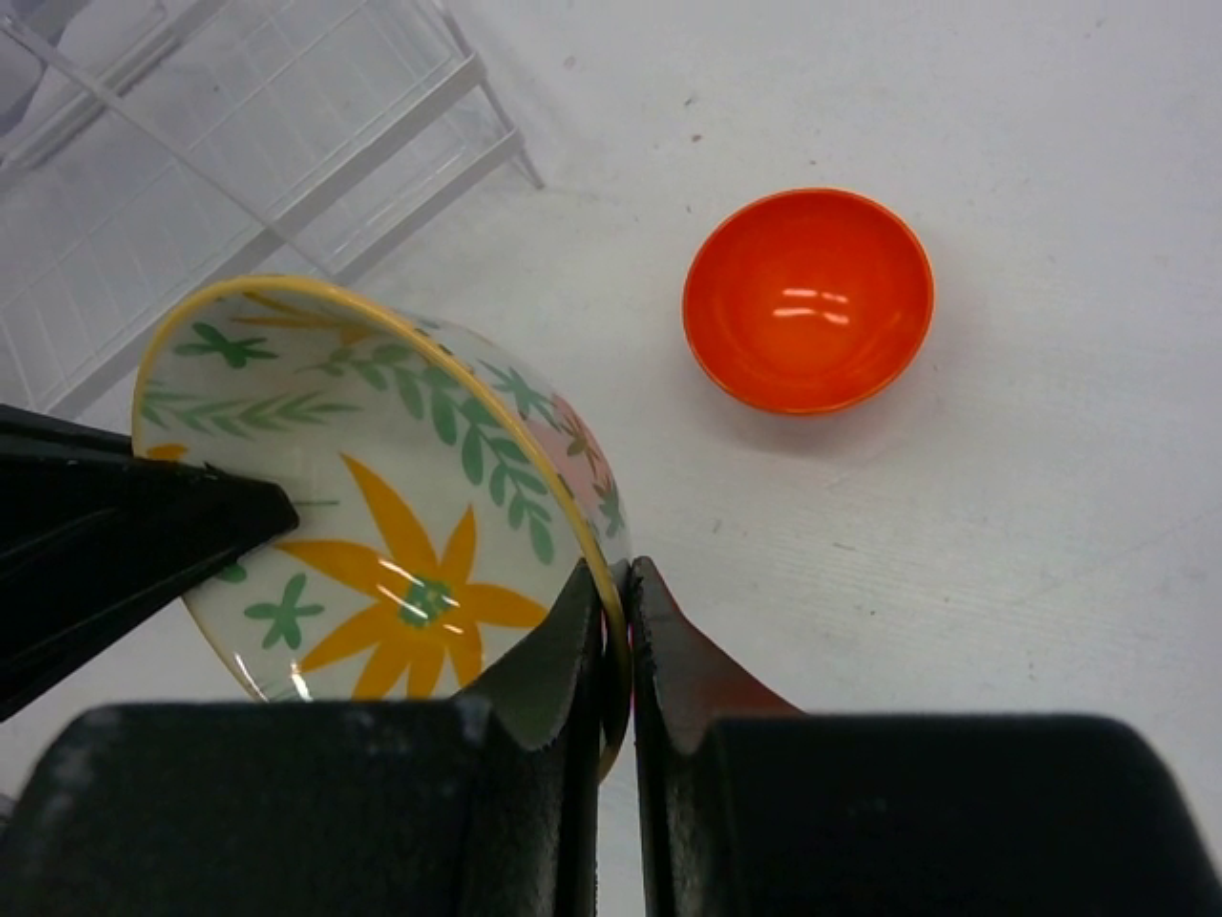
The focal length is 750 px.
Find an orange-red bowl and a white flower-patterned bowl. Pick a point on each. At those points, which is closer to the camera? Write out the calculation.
Orange-red bowl: at (808, 295), depth ≈ 36.6 cm
White flower-patterned bowl: at (451, 488), depth ≈ 18.1 cm
Compare the depths: 18.1 < 36.6
Closer to the camera: white flower-patterned bowl
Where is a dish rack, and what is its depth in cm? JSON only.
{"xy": [193, 142], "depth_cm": 53.4}
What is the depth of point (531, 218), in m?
0.452
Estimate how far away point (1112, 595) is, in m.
0.328
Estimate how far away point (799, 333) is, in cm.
36.7
